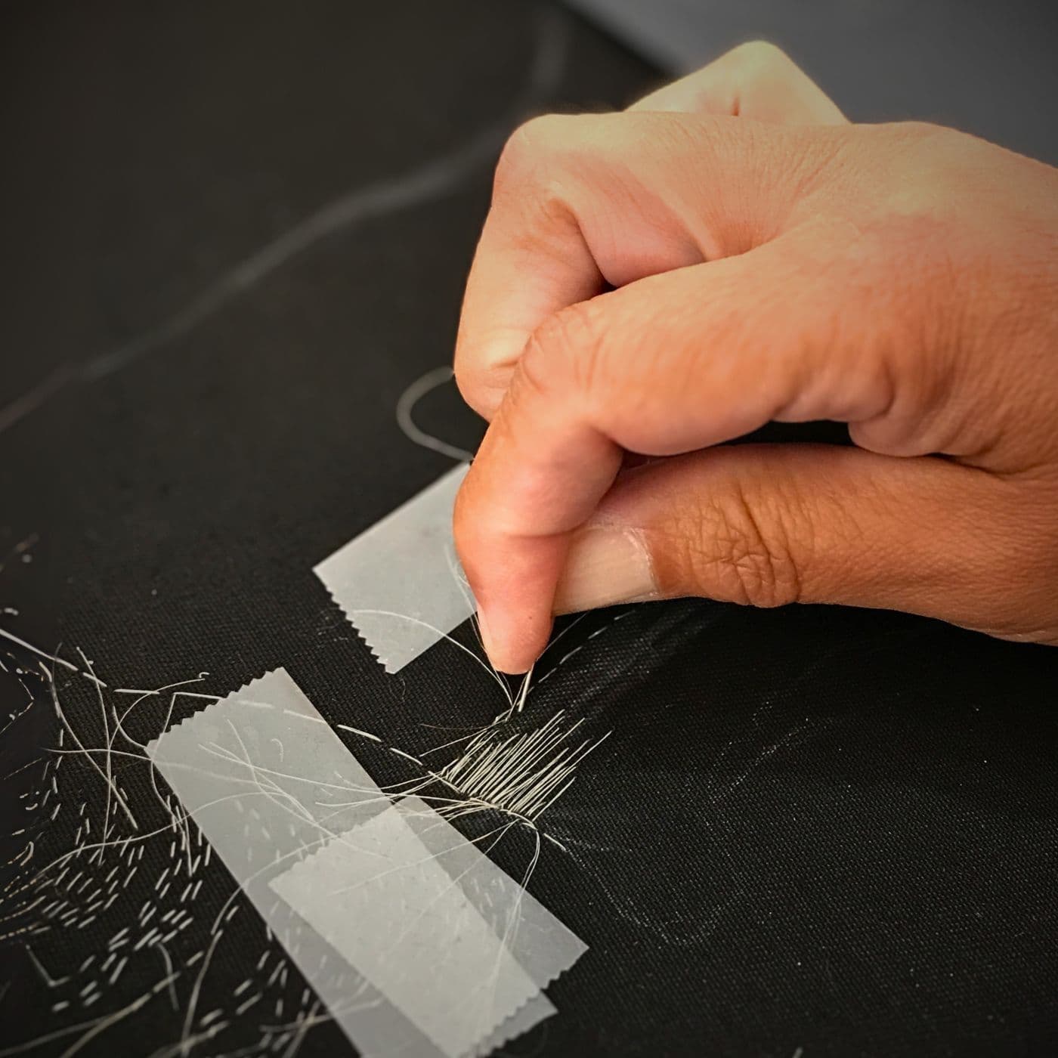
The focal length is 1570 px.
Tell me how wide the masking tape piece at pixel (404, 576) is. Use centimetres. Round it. 2 cm.
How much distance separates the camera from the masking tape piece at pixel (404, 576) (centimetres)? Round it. 21 cm.
